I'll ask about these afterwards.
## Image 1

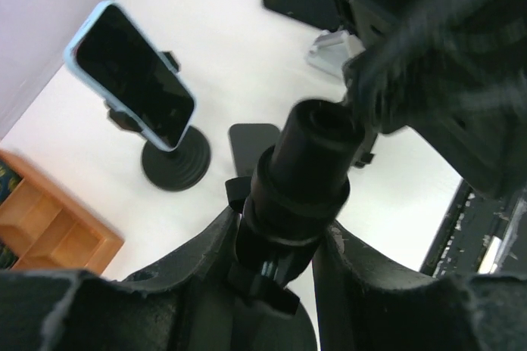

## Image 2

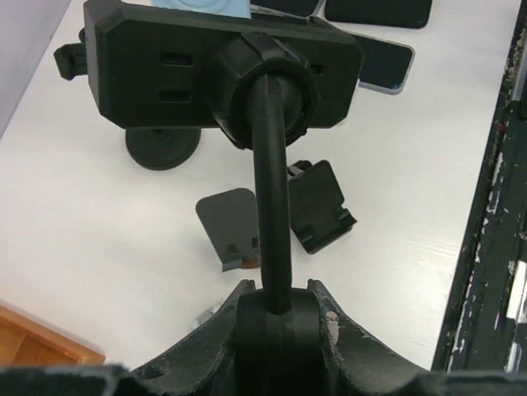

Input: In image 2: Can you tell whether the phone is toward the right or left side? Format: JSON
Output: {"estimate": "right"}
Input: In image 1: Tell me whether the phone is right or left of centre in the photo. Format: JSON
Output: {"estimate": "left"}
